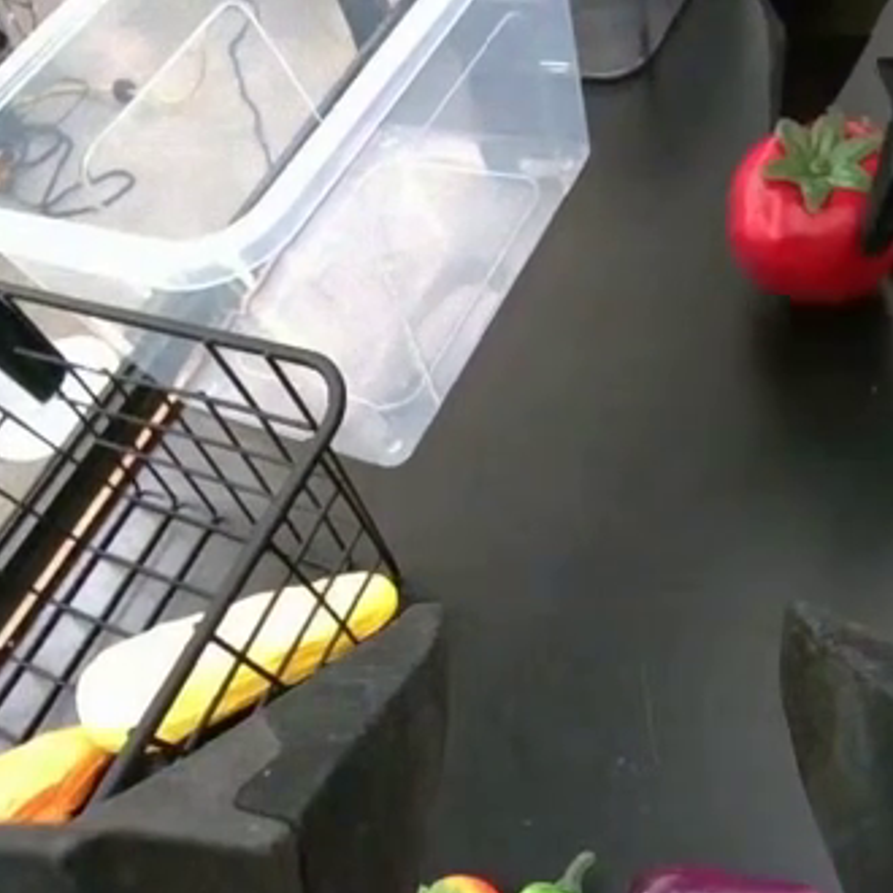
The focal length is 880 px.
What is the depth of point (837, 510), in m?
0.321
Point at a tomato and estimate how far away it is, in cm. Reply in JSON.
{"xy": [805, 177], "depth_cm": 31.3}
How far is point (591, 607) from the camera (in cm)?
32.7
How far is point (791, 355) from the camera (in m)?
0.362
